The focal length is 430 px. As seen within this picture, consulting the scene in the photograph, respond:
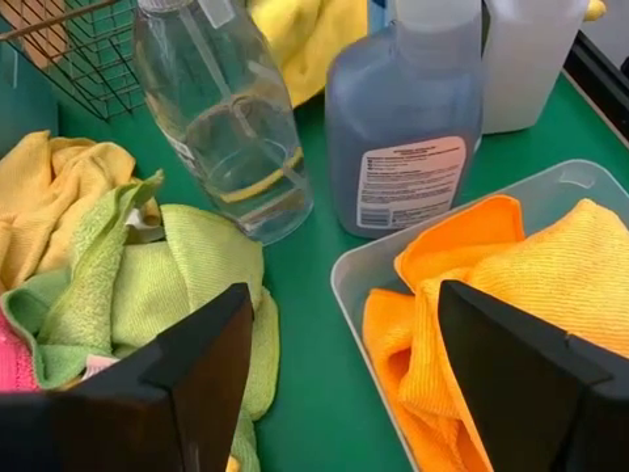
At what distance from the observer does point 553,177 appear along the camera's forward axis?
285mm

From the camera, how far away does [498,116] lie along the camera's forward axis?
34.9cm

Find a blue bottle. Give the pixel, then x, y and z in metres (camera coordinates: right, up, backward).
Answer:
(401, 131), at (0.047, 0.057, -0.233)

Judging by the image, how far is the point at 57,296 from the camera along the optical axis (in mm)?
292

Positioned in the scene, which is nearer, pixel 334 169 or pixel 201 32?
pixel 201 32

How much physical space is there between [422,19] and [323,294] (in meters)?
0.196

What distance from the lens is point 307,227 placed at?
353 mm

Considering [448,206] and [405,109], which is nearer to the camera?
[405,109]

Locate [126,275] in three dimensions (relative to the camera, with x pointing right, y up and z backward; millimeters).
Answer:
(-127, -27, -283)

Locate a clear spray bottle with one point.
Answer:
[218, 125]

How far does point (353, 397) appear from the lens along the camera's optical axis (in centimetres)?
28.6

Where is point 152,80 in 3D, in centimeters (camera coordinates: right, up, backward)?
(-8.1, 7.7, -20.9)

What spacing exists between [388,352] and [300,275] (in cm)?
10.5

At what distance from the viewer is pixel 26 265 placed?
1.014 ft

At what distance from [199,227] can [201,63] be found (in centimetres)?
11.0

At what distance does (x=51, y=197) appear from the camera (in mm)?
339

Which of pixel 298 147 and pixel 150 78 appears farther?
pixel 298 147

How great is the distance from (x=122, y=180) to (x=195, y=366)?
0.349 meters

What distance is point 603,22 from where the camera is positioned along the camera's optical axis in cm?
41.2
